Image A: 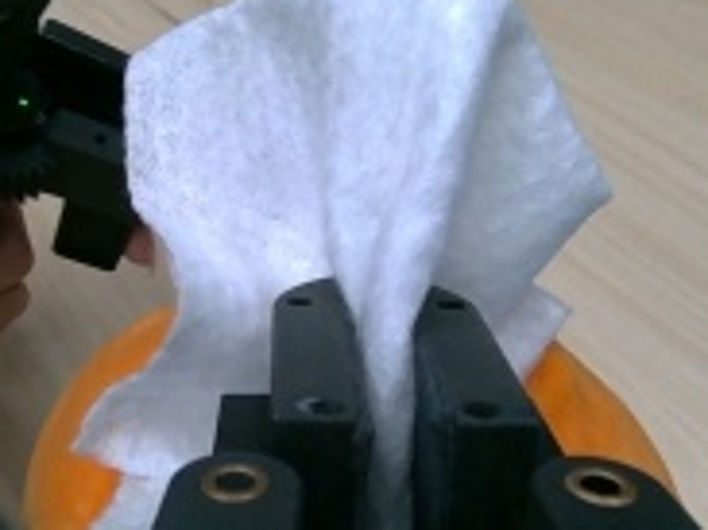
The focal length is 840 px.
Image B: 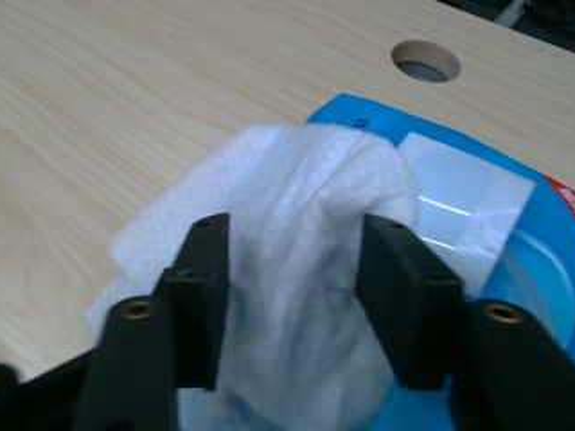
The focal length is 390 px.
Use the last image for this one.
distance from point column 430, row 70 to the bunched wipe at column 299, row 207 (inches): 9.0
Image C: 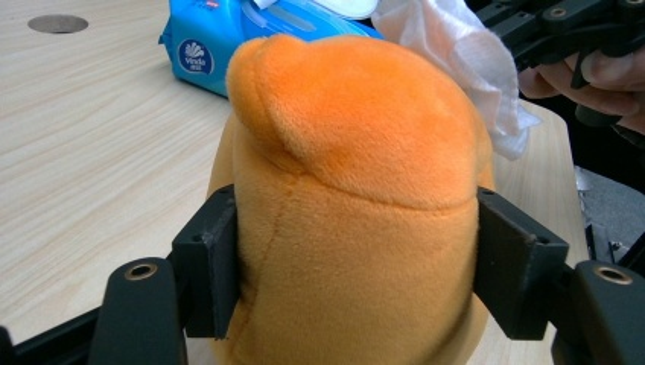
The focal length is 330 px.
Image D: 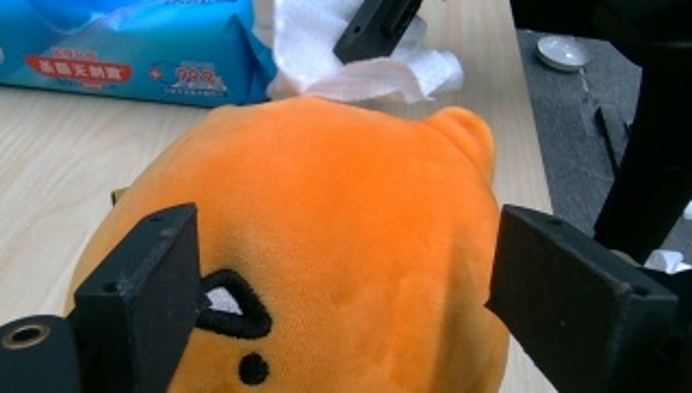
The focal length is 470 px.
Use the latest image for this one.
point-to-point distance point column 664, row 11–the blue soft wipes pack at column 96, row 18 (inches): 14.1
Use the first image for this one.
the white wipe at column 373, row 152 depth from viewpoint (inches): 4.0
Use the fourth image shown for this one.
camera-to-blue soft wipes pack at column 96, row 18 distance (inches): 9.3
